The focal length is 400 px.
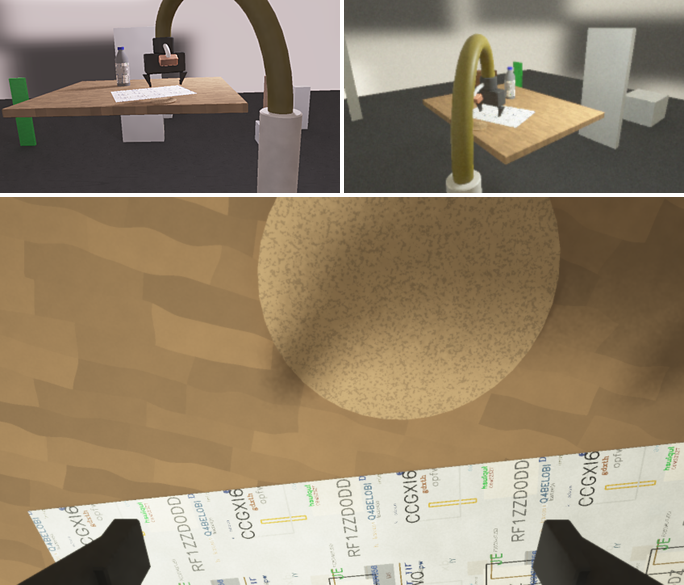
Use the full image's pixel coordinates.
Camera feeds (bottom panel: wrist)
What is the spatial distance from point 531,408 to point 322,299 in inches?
3.09

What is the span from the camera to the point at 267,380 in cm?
13.1

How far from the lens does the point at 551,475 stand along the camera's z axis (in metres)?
0.145

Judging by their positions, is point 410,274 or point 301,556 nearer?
point 410,274

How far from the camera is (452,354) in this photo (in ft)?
0.404

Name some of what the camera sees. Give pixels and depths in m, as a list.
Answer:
- coaster (406,296): 0.116 m

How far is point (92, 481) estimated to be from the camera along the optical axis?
5.82 inches

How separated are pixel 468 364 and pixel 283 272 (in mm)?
62

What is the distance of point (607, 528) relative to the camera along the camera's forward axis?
154 millimetres

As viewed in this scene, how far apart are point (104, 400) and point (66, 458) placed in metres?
0.030

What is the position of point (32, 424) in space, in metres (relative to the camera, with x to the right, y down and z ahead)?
(-0.107, 0.012, 0.139)

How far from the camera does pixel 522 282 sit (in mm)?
114

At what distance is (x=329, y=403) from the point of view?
0.441 ft

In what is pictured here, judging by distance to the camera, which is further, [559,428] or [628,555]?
[628,555]

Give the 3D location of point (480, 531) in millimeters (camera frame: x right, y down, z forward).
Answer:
(54, 54, 155)

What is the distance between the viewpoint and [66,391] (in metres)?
0.133

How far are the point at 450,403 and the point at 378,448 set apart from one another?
0.030 m

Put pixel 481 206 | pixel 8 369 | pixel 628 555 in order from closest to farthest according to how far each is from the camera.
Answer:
pixel 481 206, pixel 8 369, pixel 628 555
